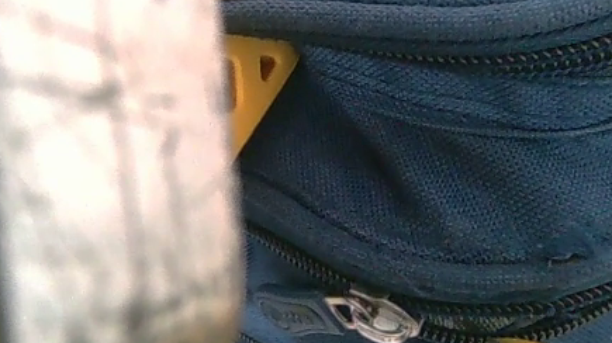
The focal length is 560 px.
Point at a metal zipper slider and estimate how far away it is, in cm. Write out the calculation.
Position in the image: (372, 315)
Edges: (334, 296), (411, 337)
Size in the image = sqrt((411 - 334)^2 + (337 - 296)^2) = 87 px
Actual size: about 1.7 cm
Distance = focal length * actual size / size in the image = 560 * 1.7 / 87 = 10.9 cm
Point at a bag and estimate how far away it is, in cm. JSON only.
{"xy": [504, 146], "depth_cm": 9.3}
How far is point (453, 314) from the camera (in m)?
0.10
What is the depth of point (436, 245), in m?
0.10
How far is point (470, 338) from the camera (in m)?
0.10
